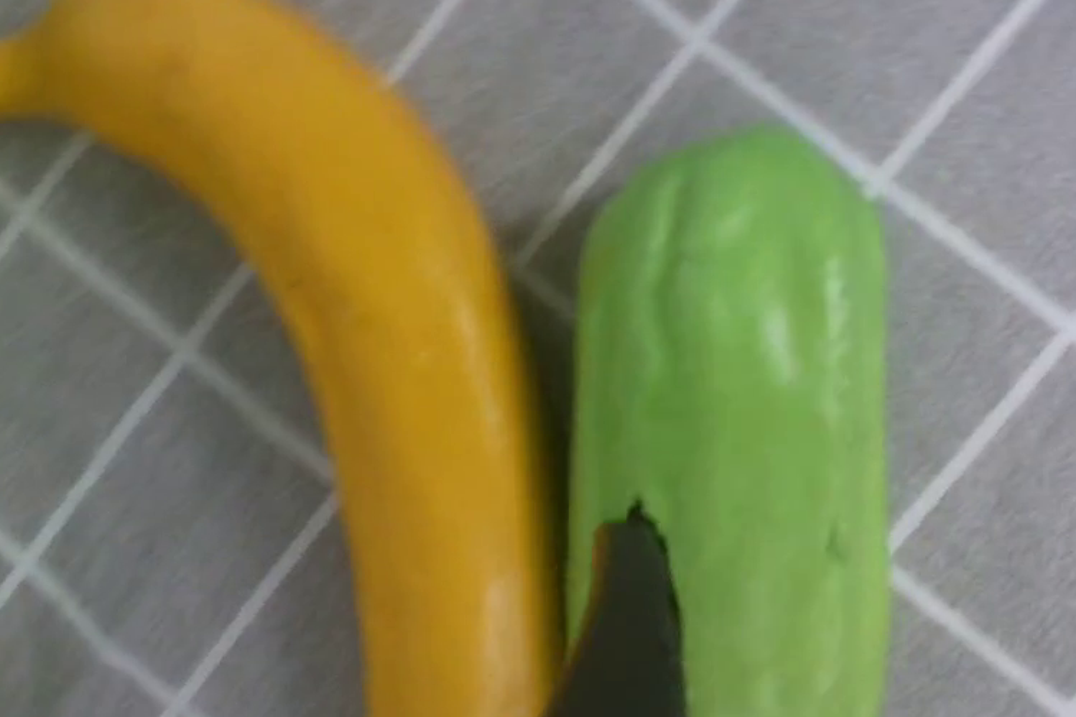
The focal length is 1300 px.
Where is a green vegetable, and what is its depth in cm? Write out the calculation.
Pixel: (733, 262)
Opposite edges: (573, 464), (882, 464)
Apparent size = 882 − 573 = 309 px
Actual size ≈ 4.2 cm
Distance = focal length × actual size / apparent size = 1300 × 4.2 / 309 = 17.7 cm
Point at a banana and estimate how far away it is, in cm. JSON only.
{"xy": [164, 61], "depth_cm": 20.2}
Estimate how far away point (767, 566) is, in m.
0.175
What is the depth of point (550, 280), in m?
0.225
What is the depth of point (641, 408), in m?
0.179
